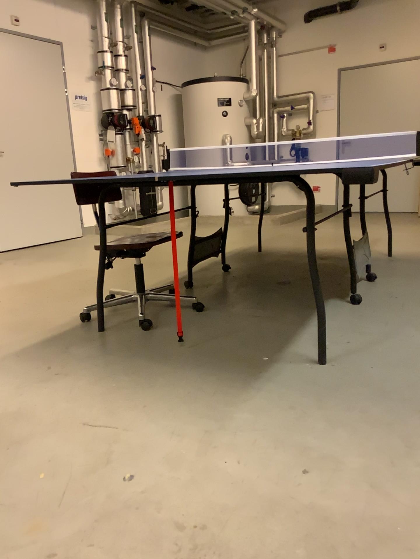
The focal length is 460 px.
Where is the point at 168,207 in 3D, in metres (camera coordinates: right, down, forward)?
(-0.22, -0.36, 2.50)

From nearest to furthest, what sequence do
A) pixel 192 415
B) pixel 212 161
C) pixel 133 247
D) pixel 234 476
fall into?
pixel 234 476 < pixel 192 415 < pixel 133 247 < pixel 212 161

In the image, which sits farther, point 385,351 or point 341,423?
point 385,351

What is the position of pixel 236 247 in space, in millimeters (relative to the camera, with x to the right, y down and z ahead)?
(250, -245, 4270)

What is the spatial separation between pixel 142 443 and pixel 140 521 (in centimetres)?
31

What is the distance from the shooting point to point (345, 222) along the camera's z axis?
2.53 meters

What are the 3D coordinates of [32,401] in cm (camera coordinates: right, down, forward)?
(-62, 45, 162)

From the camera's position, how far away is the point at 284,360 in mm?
1864

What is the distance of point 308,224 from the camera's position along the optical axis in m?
1.80

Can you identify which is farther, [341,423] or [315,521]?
[341,423]

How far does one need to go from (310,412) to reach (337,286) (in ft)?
5.14

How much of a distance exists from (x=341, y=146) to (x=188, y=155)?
1064mm

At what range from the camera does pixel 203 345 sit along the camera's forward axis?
207cm

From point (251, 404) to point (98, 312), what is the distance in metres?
1.07

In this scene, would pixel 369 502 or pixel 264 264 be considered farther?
pixel 264 264

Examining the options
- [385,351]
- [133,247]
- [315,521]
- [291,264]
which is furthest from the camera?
[291,264]

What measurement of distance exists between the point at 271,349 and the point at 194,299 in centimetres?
87

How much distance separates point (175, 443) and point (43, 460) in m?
0.36

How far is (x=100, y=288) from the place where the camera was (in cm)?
230

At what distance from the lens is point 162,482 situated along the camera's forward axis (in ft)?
3.84

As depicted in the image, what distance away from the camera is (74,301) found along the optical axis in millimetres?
2879

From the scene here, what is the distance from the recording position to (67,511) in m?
1.08

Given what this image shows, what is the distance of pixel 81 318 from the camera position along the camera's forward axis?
245 cm
